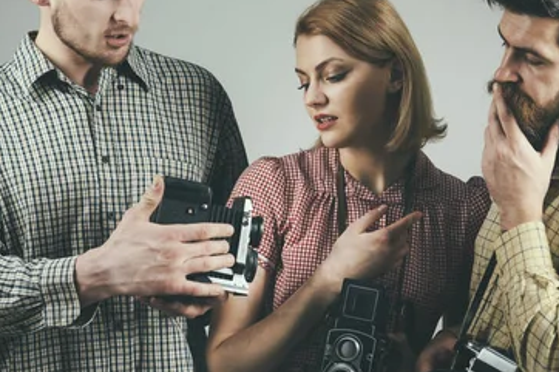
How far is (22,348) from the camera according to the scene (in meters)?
2.01

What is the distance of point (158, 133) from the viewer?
2097mm

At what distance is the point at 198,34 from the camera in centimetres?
276

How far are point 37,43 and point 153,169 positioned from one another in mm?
333

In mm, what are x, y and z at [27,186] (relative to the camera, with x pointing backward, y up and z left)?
(-1980, 0, 474)

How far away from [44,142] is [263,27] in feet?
3.03

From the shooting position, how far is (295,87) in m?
2.74

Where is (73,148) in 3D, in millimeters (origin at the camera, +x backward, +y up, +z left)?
(-2020, 71, 395)

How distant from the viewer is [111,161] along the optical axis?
2048 millimetres

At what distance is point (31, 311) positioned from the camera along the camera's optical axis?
1.88 metres

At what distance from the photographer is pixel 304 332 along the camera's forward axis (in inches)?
78.9

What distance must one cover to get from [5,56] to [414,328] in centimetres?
138

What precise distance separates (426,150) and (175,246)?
1.09 meters

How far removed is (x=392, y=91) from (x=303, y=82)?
0.18 meters

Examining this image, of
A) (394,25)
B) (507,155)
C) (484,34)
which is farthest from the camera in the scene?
(484,34)

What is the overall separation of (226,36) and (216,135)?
65 cm

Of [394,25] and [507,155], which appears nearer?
[507,155]

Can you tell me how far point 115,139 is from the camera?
80.9 inches

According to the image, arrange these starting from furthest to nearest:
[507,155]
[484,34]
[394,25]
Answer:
[484,34] → [394,25] → [507,155]

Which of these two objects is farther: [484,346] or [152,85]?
[152,85]

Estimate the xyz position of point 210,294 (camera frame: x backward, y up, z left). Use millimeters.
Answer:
(-1890, -194, 123)

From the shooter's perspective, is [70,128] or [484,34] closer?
[70,128]

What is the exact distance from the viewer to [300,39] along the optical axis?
6.80 feet
